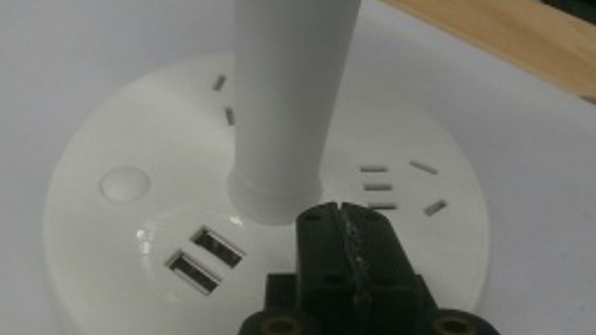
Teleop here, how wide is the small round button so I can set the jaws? 1.0 cm
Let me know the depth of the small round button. 12.8 cm
